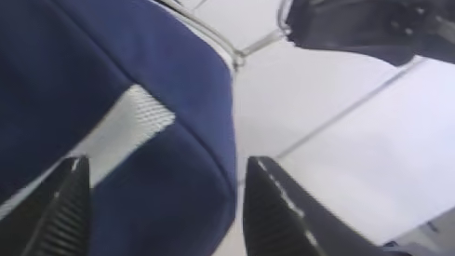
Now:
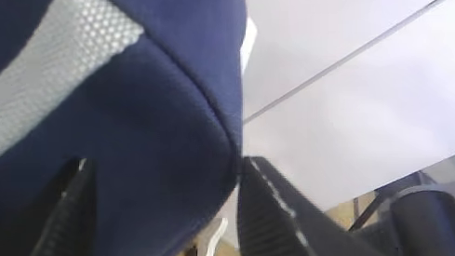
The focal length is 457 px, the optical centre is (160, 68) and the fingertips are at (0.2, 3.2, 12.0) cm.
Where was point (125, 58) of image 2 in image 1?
[163, 134]
